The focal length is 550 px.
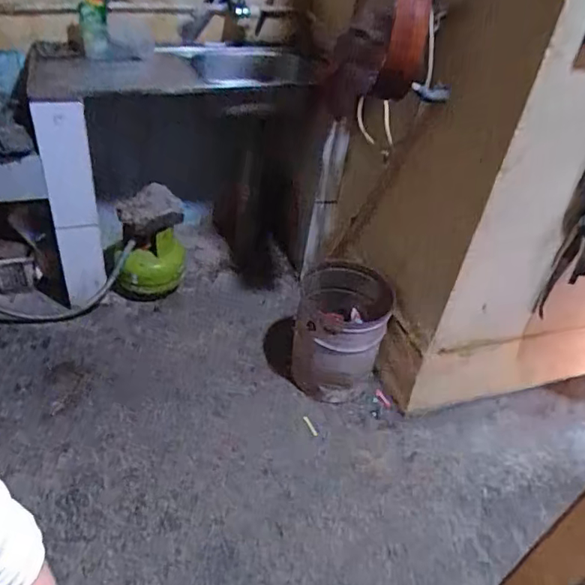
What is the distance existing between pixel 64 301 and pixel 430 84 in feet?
4.635

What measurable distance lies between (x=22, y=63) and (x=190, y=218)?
0.839m

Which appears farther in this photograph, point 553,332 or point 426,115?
point 553,332

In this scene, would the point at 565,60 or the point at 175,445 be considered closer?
the point at 565,60

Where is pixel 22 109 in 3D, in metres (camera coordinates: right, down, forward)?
(-0.831, -0.563, 1.687)

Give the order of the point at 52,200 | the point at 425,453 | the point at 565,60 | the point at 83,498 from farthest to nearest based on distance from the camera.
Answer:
the point at 52,200, the point at 425,453, the point at 83,498, the point at 565,60

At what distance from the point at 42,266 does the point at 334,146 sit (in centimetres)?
112.5

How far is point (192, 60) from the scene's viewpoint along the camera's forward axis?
199.1 cm

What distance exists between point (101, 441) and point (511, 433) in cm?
124.9

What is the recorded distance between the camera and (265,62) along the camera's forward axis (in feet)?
7.214

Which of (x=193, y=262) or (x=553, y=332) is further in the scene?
(x=193, y=262)

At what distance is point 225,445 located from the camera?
1545mm

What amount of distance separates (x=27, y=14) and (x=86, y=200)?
825 mm

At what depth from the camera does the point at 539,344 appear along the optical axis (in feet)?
5.925

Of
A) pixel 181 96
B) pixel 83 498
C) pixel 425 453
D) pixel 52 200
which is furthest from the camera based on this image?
pixel 181 96

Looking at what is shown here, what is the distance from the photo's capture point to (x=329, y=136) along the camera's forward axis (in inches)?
65.60

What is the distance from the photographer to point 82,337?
1.864 meters

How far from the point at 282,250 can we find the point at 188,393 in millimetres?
802

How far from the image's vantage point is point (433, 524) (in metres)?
1.446

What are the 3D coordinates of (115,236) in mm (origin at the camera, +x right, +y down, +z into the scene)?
(-614, -194, 1903)

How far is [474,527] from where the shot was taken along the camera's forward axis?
1.428 metres

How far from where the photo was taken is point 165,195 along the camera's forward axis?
1908 mm

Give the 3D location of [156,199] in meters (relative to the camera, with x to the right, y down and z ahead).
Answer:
(-0.462, -0.317, 1.856)
